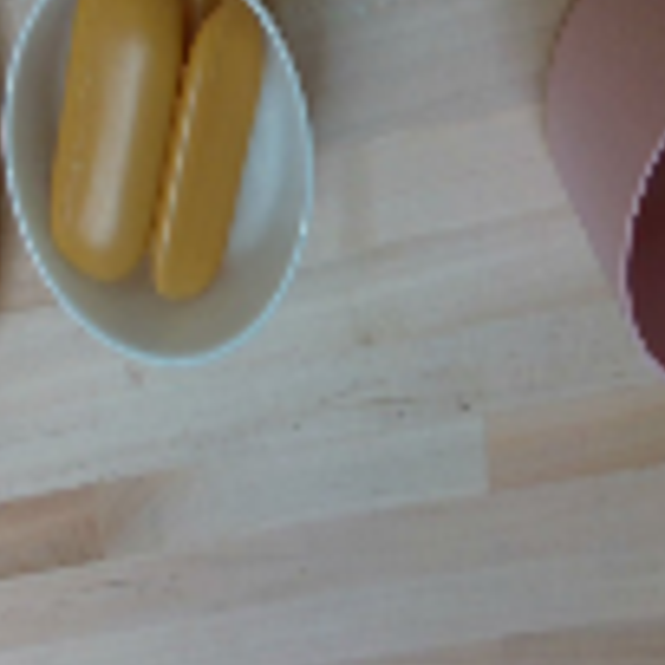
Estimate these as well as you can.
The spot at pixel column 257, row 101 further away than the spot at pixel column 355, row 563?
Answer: no
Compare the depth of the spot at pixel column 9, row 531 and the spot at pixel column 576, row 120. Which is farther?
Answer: the spot at pixel column 9, row 531
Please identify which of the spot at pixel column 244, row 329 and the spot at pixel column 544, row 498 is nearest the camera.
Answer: the spot at pixel column 244, row 329
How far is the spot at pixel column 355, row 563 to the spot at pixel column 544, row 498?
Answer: roughly 9.4 centimetres
